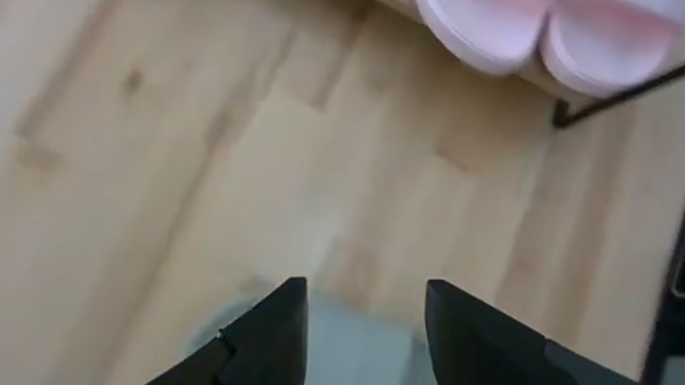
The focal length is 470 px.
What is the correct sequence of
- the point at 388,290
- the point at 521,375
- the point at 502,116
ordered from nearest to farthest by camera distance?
the point at 521,375, the point at 388,290, the point at 502,116

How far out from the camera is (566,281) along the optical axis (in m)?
0.38

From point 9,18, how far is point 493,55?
32.4 cm

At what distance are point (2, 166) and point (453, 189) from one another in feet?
1.03

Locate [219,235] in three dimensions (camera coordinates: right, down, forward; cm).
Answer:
(-8.4, 3.0, 31.7)

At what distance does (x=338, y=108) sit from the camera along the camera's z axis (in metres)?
0.35

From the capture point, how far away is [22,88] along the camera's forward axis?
11.91 inches

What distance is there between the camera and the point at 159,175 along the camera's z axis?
31.4cm

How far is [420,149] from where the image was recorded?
36.5cm

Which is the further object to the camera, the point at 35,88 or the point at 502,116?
the point at 502,116

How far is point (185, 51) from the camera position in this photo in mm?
334

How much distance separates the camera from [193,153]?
1.058ft

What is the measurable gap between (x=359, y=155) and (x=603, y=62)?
179 mm

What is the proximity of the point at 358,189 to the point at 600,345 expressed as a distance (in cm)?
23.3

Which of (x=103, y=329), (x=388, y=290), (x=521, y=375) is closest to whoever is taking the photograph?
(x=521, y=375)

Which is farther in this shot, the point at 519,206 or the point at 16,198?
the point at 519,206

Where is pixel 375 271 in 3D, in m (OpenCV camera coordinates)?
(0.024, 0.058, 0.339)

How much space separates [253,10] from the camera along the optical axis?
0.35 m

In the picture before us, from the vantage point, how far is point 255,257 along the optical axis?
0.32m

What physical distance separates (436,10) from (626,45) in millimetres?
136

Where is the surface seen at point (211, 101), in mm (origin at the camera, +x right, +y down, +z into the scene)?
(-93, -64, 332)

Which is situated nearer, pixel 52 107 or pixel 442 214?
pixel 52 107

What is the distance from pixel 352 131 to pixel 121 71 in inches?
6.60
